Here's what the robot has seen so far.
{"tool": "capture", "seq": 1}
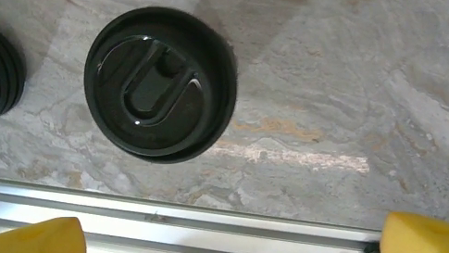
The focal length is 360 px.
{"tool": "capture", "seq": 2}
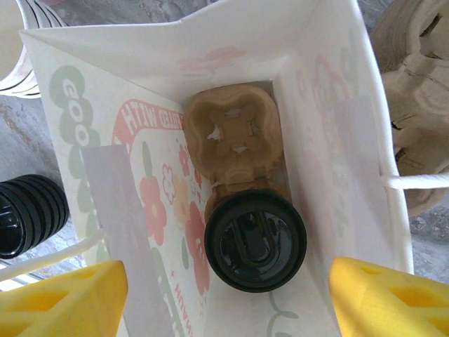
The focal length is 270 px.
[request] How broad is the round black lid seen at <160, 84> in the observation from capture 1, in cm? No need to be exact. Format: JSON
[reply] {"value_cm": 8}
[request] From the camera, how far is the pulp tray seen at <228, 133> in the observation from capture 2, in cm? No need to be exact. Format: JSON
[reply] {"value_cm": 34}
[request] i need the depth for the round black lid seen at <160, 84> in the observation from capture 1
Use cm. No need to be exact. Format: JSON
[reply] {"value_cm": 19}
